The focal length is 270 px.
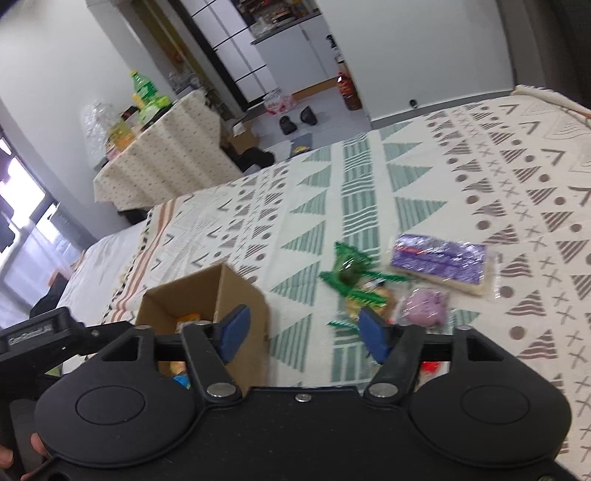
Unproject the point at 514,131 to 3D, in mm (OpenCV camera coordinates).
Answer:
(353, -185, 329)

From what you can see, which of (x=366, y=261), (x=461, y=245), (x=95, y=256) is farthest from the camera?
(x=95, y=256)

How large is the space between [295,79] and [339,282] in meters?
2.626

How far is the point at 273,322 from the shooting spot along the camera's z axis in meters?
0.336

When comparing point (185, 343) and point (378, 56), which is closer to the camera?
point (185, 343)

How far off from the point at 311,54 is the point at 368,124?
1.227 m

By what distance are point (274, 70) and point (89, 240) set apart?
2.263 m

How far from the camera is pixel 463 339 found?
75 mm

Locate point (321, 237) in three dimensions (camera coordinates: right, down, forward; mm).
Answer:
(27, -8, 406)

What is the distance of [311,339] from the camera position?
0.294m

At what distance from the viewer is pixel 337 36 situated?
3.754 feet

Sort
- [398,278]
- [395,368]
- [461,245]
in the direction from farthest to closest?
[398,278] → [461,245] → [395,368]

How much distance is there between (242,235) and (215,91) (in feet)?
10.164

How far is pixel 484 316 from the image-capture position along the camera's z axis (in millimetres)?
216

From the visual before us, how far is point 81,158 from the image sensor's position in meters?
1.306

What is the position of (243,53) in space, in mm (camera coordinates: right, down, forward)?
(-683, -2175, 2571)

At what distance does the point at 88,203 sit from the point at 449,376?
6.415ft

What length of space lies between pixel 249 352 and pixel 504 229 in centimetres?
31.5

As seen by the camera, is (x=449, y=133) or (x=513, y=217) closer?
(x=513, y=217)

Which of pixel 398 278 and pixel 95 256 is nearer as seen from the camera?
pixel 398 278

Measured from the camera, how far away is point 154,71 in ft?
4.621

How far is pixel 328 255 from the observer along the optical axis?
1.227 feet

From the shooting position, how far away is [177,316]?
363 mm
